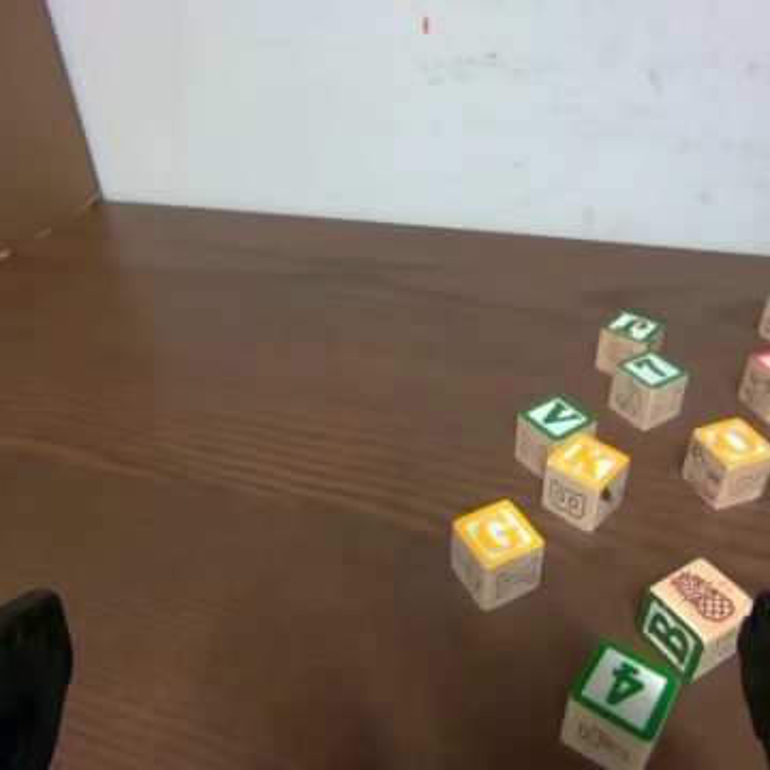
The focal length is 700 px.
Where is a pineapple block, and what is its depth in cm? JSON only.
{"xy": [696, 608], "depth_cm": 26.7}
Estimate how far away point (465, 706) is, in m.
0.269
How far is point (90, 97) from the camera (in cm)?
66.4
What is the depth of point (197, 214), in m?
0.681
